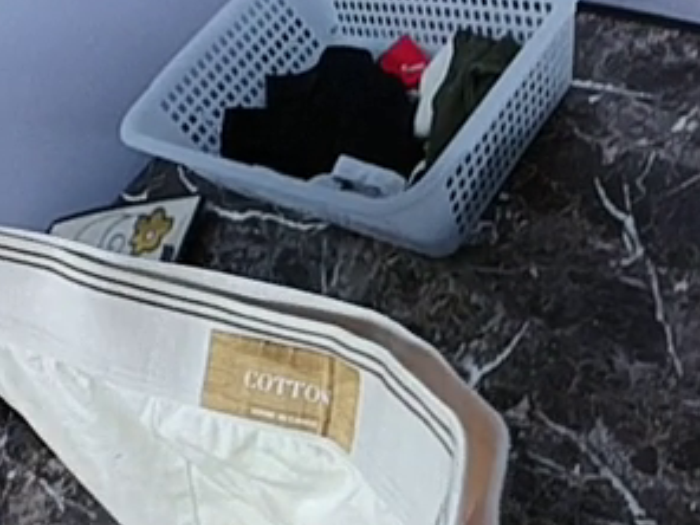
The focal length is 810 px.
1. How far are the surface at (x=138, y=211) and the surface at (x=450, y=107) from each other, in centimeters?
33 centimeters
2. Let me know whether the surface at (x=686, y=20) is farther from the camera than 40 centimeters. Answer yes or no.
yes
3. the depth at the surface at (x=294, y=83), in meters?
0.74 meters
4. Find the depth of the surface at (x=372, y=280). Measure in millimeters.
585 millimeters
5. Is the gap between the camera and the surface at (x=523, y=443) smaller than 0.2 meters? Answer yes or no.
no
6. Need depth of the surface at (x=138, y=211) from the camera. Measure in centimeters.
75 centimeters
